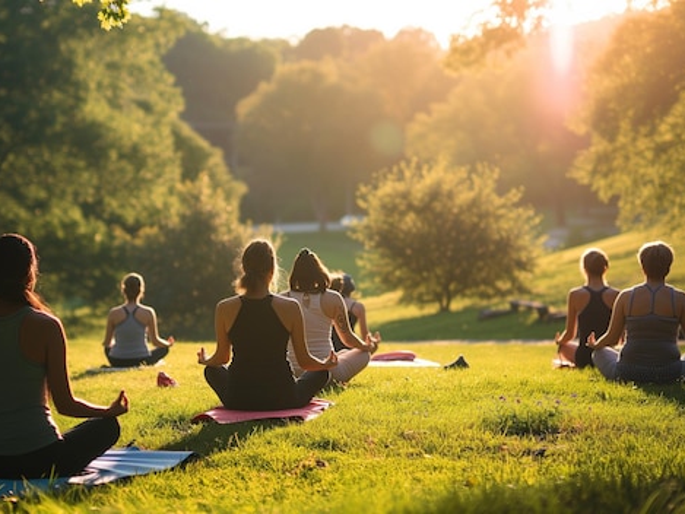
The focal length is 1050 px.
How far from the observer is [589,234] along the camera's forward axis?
67.3 m

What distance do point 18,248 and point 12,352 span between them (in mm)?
649

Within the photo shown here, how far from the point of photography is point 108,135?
37.6 m

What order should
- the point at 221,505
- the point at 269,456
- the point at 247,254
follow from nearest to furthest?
the point at 221,505
the point at 269,456
the point at 247,254

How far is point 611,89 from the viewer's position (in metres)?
26.6

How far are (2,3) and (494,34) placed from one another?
19.3 meters

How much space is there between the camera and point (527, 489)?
575cm

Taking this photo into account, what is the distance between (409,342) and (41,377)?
73.7ft

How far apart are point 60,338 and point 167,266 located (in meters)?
32.9

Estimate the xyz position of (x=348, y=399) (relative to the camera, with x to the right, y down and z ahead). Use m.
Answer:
(0.06, 1.37, 10.14)

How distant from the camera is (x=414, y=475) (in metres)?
6.68

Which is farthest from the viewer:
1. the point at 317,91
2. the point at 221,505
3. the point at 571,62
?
the point at 317,91

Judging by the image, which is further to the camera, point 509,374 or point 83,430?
point 509,374

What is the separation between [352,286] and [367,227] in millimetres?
24151

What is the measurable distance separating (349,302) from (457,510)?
30.6 ft

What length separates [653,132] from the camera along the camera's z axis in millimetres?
26332

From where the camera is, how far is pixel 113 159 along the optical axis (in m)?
38.3

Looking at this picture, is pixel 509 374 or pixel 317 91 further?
pixel 317 91

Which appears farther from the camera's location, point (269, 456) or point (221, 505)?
point (269, 456)

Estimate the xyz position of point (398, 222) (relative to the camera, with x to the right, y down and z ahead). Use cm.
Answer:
(200, -124, 3799)

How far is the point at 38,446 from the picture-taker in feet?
21.5

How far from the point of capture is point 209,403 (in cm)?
1023

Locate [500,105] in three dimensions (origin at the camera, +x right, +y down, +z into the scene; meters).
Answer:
(10.91, -10.46, 73.19)
